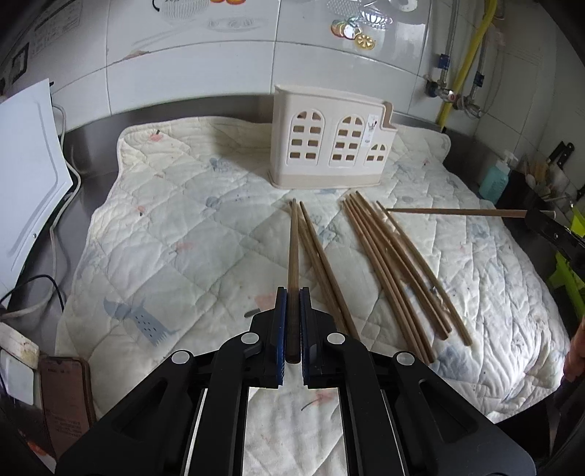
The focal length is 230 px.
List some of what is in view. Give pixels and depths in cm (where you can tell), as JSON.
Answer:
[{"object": "darker chopstick", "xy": [293, 249]}, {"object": "steel tabletop", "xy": [91, 190]}, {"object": "quilted mat", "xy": [190, 220], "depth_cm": 25.5}, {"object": "cream utensil holder", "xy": [331, 139], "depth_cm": 28.4}]

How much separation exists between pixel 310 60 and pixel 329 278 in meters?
0.388

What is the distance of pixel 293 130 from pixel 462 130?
0.597 metres

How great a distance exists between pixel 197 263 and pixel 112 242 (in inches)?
5.01

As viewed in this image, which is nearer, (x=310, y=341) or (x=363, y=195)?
(x=310, y=341)

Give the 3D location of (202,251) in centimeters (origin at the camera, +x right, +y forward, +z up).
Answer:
(-9.8, 22.4, -1.6)

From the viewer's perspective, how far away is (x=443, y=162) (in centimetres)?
53.3

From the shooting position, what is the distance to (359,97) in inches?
11.84

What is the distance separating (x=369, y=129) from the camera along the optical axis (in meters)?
0.285

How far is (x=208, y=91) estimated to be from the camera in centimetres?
33.1

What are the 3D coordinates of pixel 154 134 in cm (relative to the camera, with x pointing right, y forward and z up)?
(-25.5, 32.1, 18.4)

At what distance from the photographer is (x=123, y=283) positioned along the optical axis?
179 mm

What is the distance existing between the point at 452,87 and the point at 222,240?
650 millimetres

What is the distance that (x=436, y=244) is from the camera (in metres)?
0.277

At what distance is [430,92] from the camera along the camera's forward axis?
393 mm

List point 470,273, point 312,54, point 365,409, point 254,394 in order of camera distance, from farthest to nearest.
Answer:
1. point 312,54
2. point 470,273
3. point 254,394
4. point 365,409

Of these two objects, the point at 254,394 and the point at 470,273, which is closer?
the point at 254,394

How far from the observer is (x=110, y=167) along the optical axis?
1.117ft
